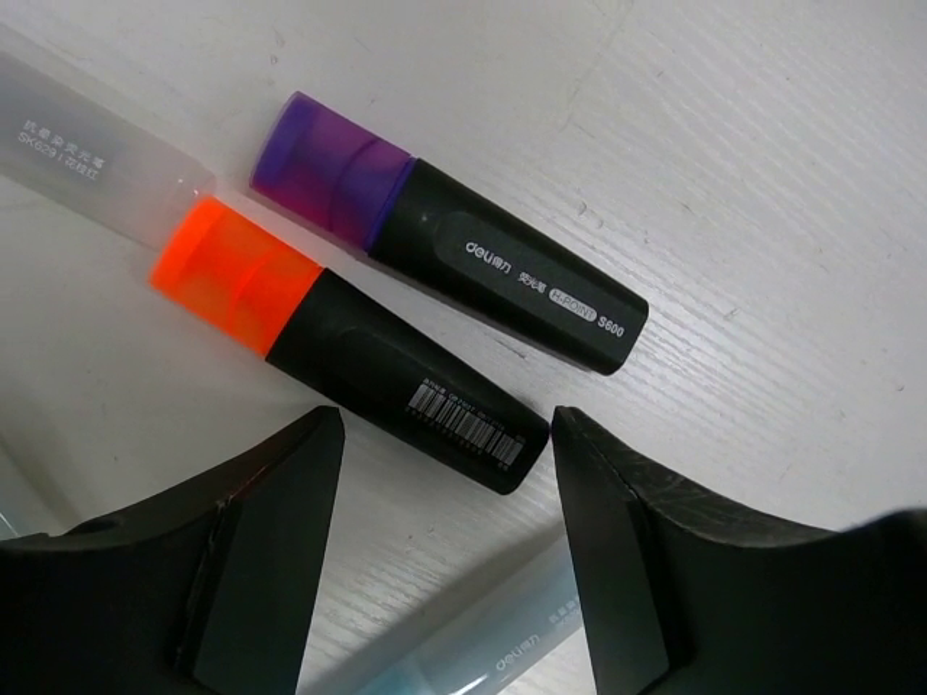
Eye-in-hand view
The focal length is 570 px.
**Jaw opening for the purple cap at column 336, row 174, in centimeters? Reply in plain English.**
The estimated width of the purple cap at column 336, row 174 is 3 cm.

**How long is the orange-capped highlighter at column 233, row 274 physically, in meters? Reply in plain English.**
In real life, the orange-capped highlighter at column 233, row 274 is about 0.10 m long.

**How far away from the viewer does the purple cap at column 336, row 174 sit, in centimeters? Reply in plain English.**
The purple cap at column 336, row 174 appears at a camera distance of 13 cm.

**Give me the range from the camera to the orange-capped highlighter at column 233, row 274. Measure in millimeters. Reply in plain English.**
The orange-capped highlighter at column 233, row 274 has a depth from the camera of 129 mm.

